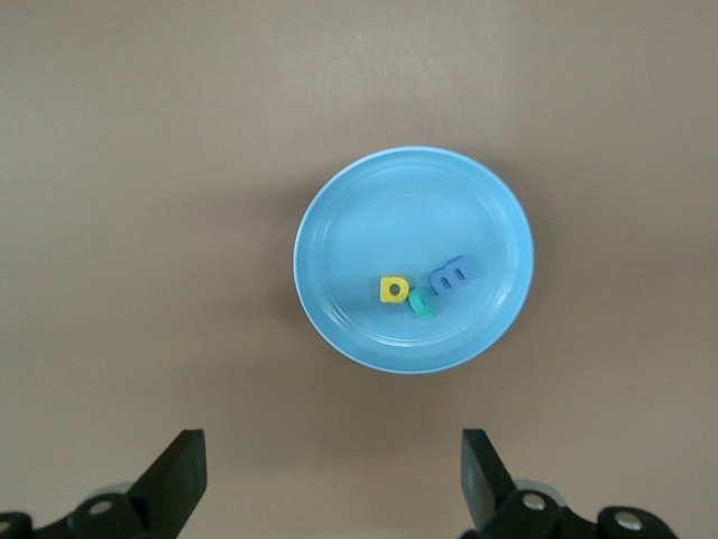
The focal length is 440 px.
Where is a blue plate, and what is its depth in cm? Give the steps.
Position in the image: (405, 210)
Opposite edges: (294, 260), (532, 260)
Apparent span = 532 - 294 = 238 px
Real span ≈ 19.6 cm
Depth = focal length * real span / apparent span = 440 * 19.6 / 238 = 36.2 cm
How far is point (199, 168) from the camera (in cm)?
35.8
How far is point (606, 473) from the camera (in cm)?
44.9
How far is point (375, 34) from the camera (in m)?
0.32
